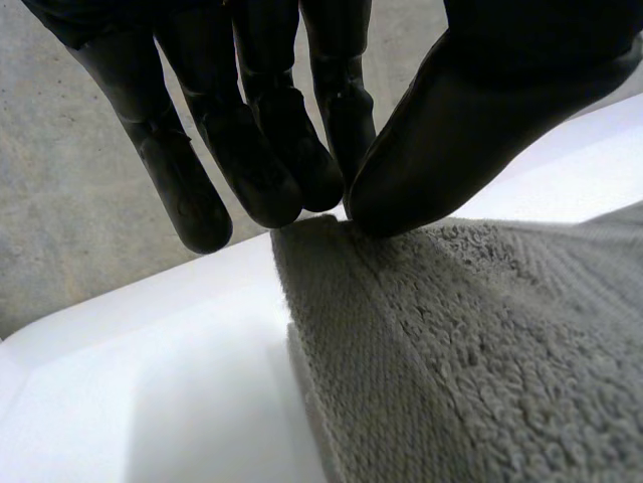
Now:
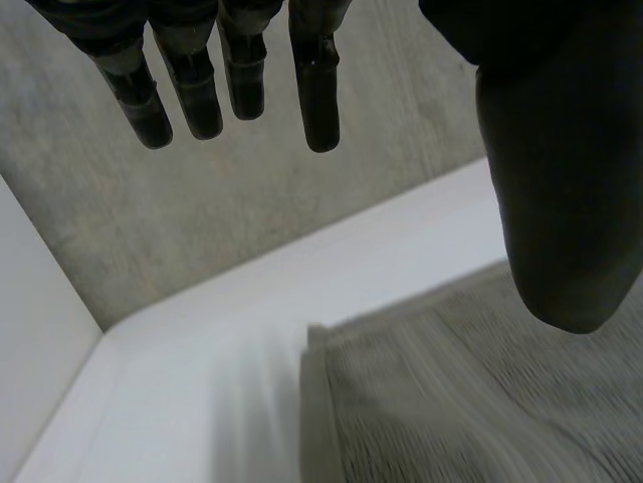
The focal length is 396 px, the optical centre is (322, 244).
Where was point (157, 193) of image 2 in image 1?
[89, 168]
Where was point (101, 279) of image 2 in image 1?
[5, 270]
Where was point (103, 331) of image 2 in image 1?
[3, 338]
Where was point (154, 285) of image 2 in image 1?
[77, 281]
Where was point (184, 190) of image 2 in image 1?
[124, 168]
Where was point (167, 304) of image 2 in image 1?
[92, 304]
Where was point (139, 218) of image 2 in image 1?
[63, 197]
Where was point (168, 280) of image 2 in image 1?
[96, 275]
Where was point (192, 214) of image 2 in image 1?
[132, 198]
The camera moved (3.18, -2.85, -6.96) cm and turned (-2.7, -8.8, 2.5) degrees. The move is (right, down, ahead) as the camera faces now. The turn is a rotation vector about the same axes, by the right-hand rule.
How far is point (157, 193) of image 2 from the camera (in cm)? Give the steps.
In image 1: (89, 168)
Lens distortion: small
With the camera's turn undone = (89, 168) rotated by (2.7, 8.8, -2.5) degrees = (160, 163)
Disparity in y = 163 - 193 = -30 px
Pixels from centre = 163 - 244 = -81 px
Depth = (focal length * move down - pixels from centre * move ahead) / disparity = (396 * (-2.85) - (-81) * (-6.96)) / (-30) = (-1128.6 - 563.76) / (-30) = -1692.36 / (-30) = 56.4 cm
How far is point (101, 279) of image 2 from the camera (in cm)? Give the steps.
In image 1: (5, 270)
Lens distortion: small
With the camera's turn undone = (5, 270) rotated by (2.7, 8.8, -2.5) degrees = (96, 261)
Disparity in y = 261 - 279 = -18 px
Pixels from centre = 261 - 244 = 17 px
Depth = (focal length * move down - pixels from centre * move ahead) / disparity = (396 * (-2.85) - 17 * (-6.96)) / (-18) = (-1128.6 - (-118.32)) / (-18) = -1010.28 / (-18) = 56.1 cm
